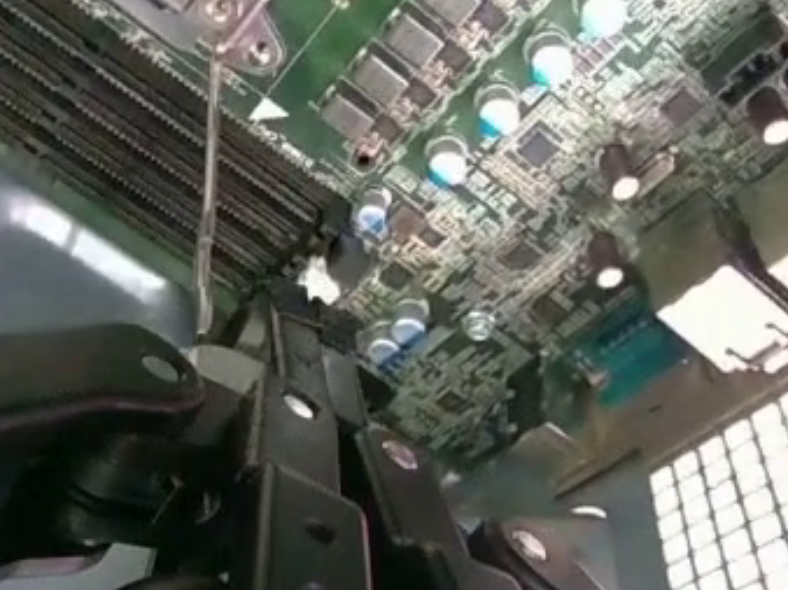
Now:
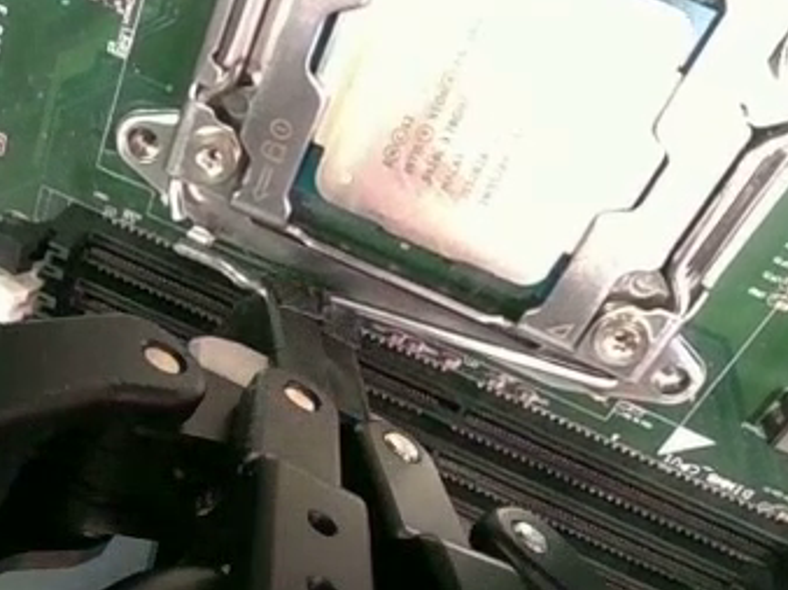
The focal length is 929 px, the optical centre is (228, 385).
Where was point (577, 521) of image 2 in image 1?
[188, 168]
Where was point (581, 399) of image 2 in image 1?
[195, 61]
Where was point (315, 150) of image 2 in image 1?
out of view
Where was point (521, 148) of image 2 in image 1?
out of view
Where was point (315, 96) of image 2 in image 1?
out of view
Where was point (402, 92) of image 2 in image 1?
out of view
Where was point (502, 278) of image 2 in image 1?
out of view
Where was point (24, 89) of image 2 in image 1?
out of view
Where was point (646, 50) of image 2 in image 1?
out of view
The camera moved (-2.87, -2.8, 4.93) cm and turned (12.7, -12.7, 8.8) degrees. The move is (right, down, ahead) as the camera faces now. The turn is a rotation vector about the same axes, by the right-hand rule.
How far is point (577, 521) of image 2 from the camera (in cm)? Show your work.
Same point in image 1: (188, 168)
Lens distortion: small
With the camera's turn undone = (188, 168) rotated by (-12.7, 12.7, -8.8) degrees = (377, 369)
Disparity in x = 377 − 577 = -200 px
Pixels from centre = 377 − 228 = 149 px
Depth = (focal length × move right − pixels from centre × move ahead) / disparity = (929 × (-2.87) − 149 × 4.93) / (-200) = (-2666.23 − 734.57) / (-200) = -3400.8 / (-200) = 17.0 cm
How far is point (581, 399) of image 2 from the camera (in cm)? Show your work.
Same point in image 1: (195, 61)
Lens distortion: small
With the camera's turn undone = (195, 61) rotated by (-12.7, 12.7, -8.8) degrees = (367, 269)
Disparity in x = 367 − 581 = -214 px
Pixels from centre = 367 − 228 = 139 px
Depth = (focal length × move right − pixels from centre × move ahead) / disparity = (929 × (-2.87) − 139 × 4.93) / (-214) = (-2666.23 − 685.27) / (-214) = -3351.5 / (-214) = 15.7 cm
